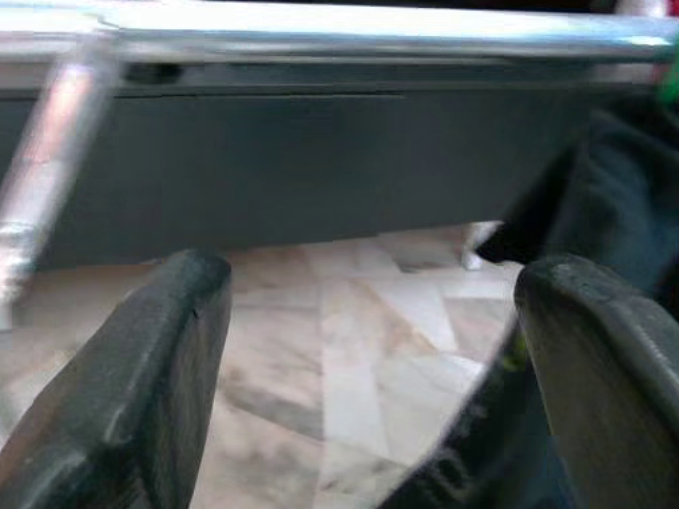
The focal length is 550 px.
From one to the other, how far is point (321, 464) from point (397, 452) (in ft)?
0.46

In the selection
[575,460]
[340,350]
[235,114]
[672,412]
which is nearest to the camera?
[672,412]

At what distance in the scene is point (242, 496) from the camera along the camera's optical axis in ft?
2.88

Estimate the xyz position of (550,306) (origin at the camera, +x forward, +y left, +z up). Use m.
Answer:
(0.087, -0.034, -0.008)

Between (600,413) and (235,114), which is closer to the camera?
(600,413)

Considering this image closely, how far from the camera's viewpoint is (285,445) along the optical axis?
94.9cm

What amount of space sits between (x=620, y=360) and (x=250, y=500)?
912 millimetres

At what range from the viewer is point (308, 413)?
1.00 metres

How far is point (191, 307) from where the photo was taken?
0.245 ft

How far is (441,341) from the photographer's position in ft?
3.87

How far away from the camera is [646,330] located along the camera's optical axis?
0.224 feet

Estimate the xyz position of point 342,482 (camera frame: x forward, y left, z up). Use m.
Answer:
(0.915, -0.005, -0.385)

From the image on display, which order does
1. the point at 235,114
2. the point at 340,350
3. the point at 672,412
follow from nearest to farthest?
the point at 672,412, the point at 235,114, the point at 340,350

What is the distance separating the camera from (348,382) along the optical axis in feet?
3.49

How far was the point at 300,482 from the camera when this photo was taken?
2.974ft

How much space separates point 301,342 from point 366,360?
14.0 cm

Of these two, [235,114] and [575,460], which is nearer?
[575,460]

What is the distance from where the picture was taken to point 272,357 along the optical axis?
1.09 m

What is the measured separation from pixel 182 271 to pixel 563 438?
0.212 feet

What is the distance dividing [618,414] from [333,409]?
98.4cm

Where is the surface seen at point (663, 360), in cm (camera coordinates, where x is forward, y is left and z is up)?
(6.4, -3.9, -1.3)
